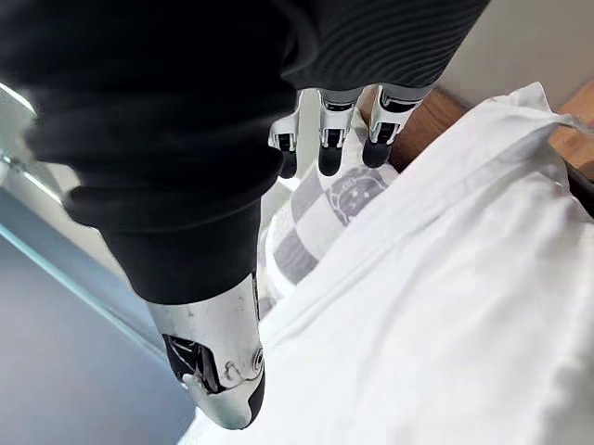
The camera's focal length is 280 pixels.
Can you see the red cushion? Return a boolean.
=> false
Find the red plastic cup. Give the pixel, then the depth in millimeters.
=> I can't answer that: there isn't a red plastic cup in the photo.
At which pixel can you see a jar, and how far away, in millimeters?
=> There isn't a jar in this view.
